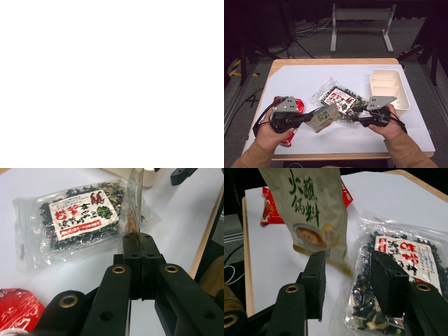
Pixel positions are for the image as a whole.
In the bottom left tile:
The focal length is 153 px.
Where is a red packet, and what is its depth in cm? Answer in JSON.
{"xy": [5, 307], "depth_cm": 21.3}
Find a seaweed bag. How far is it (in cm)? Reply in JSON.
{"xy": [76, 217], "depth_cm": 29.9}
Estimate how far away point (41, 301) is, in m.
0.241
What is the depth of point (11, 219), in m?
0.316
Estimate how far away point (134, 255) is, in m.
0.093
